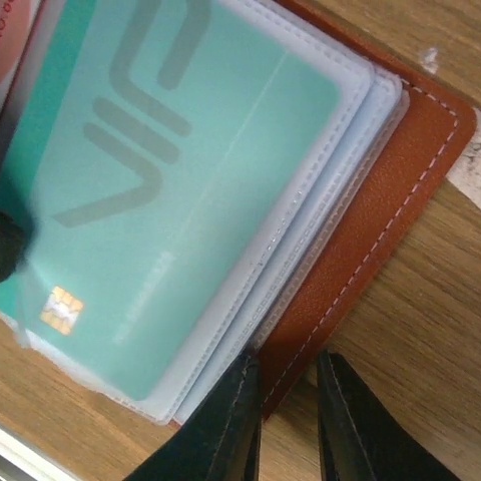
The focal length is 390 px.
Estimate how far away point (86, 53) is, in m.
0.078
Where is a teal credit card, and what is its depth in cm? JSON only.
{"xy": [170, 120], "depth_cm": 7.9}
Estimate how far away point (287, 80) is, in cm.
7.4
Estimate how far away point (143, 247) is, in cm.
8.5
